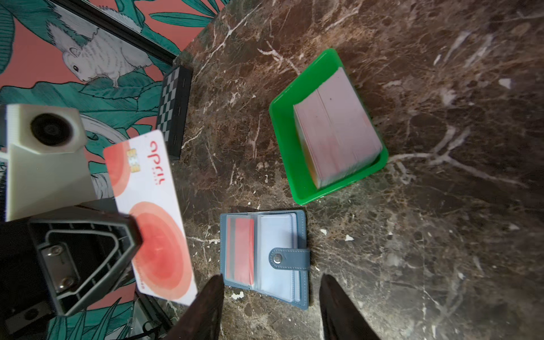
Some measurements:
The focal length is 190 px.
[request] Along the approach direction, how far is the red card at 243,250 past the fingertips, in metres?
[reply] about 0.145 m
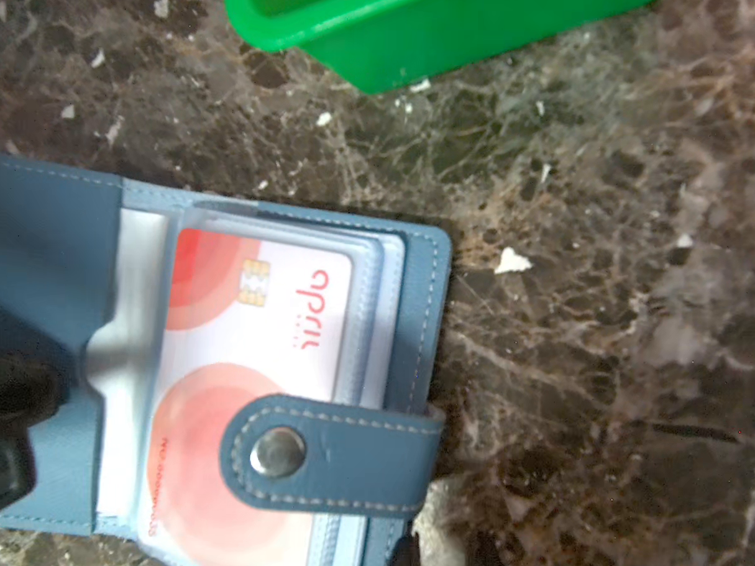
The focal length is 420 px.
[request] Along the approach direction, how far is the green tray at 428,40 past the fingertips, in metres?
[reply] about 0.045 m
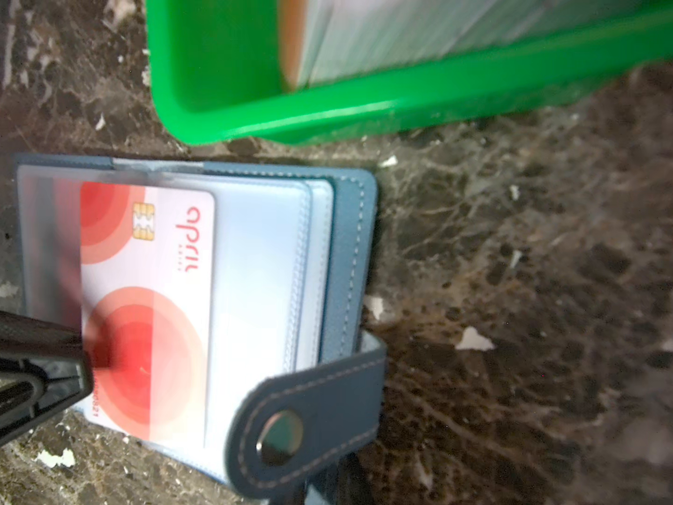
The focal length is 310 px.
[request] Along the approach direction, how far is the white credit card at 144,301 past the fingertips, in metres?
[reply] about 0.033 m
